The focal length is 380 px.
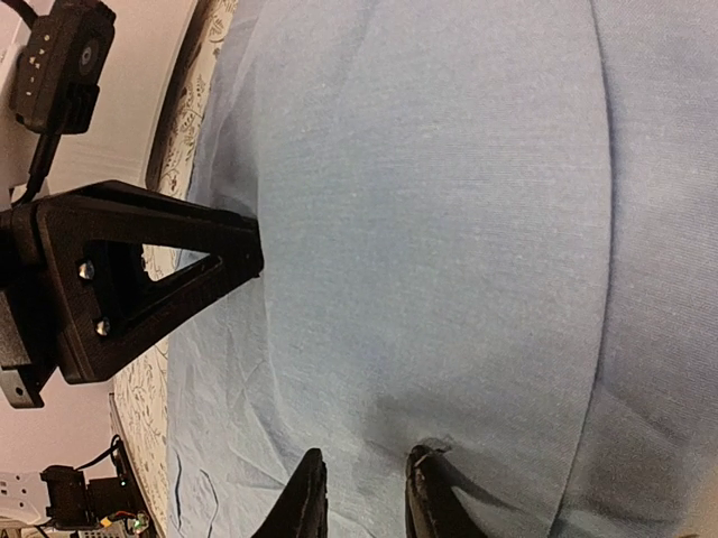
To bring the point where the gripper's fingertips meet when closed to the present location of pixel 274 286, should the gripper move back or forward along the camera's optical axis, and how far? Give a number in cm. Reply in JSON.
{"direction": "forward", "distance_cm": 4.8}

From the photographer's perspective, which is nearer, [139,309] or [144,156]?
[139,309]

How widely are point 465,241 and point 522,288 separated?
0.018 metres

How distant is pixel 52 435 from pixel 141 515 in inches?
12.86

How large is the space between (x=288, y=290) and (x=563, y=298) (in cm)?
9.2

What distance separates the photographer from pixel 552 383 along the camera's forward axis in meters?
0.069

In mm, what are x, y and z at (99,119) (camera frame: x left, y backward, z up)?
(221, -255, 125)

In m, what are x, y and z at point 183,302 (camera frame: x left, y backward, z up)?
(0.064, -0.128, -0.013)

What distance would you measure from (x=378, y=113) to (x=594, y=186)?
0.066 metres

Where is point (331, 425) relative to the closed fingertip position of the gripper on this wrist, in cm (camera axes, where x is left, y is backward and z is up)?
(1.1, -2.3, 0.1)

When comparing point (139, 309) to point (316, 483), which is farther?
point (139, 309)

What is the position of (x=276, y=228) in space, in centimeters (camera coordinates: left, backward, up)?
(3.2, -14.1, 1.5)

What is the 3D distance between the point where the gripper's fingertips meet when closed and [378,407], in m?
0.016

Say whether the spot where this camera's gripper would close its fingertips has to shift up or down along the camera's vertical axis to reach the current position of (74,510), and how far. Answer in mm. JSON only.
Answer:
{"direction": "down", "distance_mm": 257}

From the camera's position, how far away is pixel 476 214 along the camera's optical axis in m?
0.085

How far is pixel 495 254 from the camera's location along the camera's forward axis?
0.081 m

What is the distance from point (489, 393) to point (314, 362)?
2.45 inches

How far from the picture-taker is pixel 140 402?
0.351 meters

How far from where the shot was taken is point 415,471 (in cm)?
8.0

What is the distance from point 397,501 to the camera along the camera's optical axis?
95mm

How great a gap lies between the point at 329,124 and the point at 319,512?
0.116 m

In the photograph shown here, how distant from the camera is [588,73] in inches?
2.58

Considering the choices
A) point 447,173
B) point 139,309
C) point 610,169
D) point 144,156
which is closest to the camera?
point 610,169

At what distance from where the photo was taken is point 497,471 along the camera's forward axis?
0.075 metres

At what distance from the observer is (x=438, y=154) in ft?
0.308

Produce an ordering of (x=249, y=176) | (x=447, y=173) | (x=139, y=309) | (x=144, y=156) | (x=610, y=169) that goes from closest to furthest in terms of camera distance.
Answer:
(x=610, y=169), (x=447, y=173), (x=139, y=309), (x=249, y=176), (x=144, y=156)

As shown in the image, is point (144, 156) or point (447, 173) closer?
point (447, 173)
